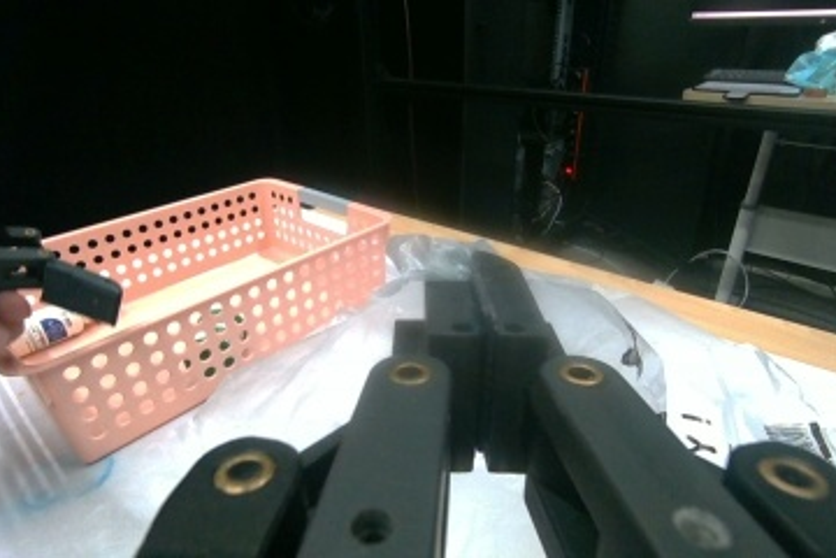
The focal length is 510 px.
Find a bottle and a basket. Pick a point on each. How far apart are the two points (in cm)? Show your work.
Bottle: pixel (52, 324), depth: about 42.0 cm
Basket: pixel (240, 263), depth: about 55.8 cm
Offset across the image: about 12.1 cm
Depth offset = 55.8 - 42.0 = 13.8 cm
Distance = sqrt(offset across the image^2 + depth offset^2) = sqrt(12.1^2 + 13.8^2) = 18.4 cm
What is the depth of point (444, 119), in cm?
173.7
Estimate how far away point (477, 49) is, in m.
1.623
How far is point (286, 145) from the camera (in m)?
1.362
